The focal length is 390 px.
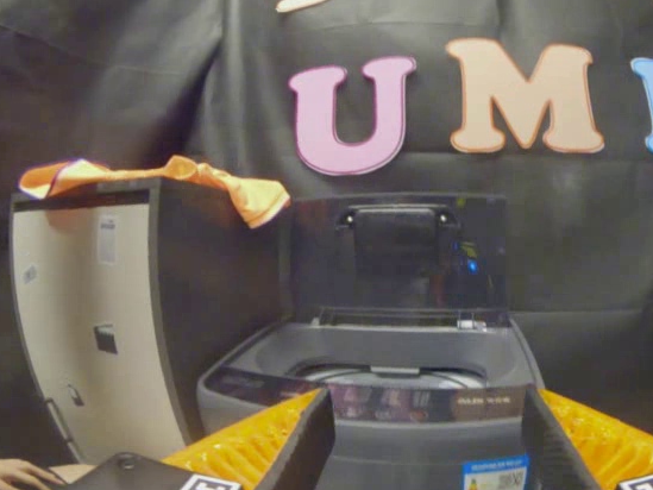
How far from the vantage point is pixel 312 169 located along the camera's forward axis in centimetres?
88.4

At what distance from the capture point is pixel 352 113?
828 mm

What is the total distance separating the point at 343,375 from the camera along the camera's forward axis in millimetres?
577

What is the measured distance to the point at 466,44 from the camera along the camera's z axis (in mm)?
687

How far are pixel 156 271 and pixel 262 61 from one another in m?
0.78

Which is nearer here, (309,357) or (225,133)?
(309,357)

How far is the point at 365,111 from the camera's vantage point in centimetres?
81.0

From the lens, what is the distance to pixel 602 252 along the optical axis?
2.131 feet

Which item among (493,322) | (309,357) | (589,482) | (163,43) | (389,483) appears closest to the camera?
(589,482)

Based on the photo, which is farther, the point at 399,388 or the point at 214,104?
the point at 214,104

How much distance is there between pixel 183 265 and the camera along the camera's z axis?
0.41 meters

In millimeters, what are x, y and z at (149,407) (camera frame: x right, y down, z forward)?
(-227, 213, 395)

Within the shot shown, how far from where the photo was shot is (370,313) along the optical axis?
2.015 ft

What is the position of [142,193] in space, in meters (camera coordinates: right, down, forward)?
(-0.200, -0.060, 0.380)

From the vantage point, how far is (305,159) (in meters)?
0.89

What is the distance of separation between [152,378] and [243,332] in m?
0.18

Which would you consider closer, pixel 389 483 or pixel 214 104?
pixel 389 483

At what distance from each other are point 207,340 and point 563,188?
0.71 m

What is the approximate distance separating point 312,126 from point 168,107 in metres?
0.37

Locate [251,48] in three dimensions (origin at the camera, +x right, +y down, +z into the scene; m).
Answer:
(-0.238, -0.587, 0.911)

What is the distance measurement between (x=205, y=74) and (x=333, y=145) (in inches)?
17.17

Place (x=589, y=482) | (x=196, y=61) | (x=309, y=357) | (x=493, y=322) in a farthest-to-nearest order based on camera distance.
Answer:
(x=196, y=61)
(x=309, y=357)
(x=493, y=322)
(x=589, y=482)

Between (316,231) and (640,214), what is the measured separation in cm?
65.9
